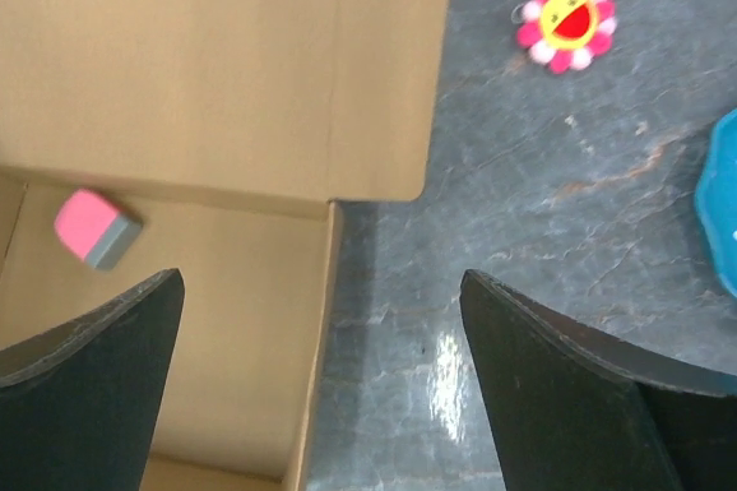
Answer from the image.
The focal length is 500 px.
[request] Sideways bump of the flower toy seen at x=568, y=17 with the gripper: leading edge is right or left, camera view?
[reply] right
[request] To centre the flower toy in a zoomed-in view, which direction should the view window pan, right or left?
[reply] right
